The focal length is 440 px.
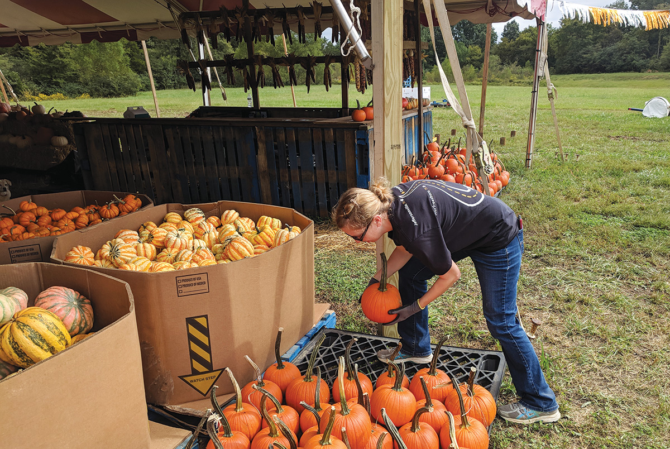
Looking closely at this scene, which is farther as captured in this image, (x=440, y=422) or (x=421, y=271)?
(x=421, y=271)

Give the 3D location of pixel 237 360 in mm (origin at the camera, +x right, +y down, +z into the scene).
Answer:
(-533, 743, 2420)

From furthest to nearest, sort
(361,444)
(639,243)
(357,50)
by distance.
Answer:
1. (639,243)
2. (357,50)
3. (361,444)

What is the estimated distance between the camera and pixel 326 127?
20.2 feet

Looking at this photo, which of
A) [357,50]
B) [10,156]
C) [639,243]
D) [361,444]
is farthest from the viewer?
[10,156]

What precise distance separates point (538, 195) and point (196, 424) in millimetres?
6336

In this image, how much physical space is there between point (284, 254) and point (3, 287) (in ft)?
4.57

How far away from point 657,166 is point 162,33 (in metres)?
11.0

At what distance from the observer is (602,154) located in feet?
32.5

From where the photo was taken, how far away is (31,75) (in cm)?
3969

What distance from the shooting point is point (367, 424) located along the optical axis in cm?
197

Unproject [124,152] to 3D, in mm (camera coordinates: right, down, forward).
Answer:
(-3574, -1220, 7527)

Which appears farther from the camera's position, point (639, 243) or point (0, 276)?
point (639, 243)

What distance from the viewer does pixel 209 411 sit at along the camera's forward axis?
1985 mm

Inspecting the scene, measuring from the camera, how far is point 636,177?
787cm

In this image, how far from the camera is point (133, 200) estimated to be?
427 cm

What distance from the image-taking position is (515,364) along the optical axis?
256 cm

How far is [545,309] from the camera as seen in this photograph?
392 centimetres

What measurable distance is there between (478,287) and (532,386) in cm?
189

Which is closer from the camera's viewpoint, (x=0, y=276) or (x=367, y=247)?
(x=0, y=276)

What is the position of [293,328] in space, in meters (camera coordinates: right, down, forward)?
(-0.26, 0.66, 2.84)

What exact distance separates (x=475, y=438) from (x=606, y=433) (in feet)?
3.72

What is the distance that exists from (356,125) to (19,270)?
4.47 meters
